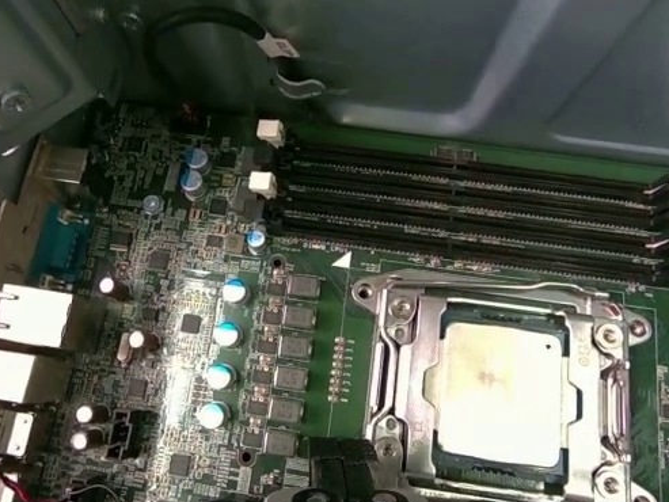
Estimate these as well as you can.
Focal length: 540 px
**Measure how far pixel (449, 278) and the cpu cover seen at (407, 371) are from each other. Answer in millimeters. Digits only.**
36

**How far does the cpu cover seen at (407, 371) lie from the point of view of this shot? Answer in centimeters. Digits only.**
18.0

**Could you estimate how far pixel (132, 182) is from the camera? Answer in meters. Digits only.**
0.199

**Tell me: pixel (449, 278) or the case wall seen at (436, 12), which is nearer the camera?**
case wall seen at (436, 12)

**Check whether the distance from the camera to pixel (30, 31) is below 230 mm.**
Yep

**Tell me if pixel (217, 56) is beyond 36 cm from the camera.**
Nope

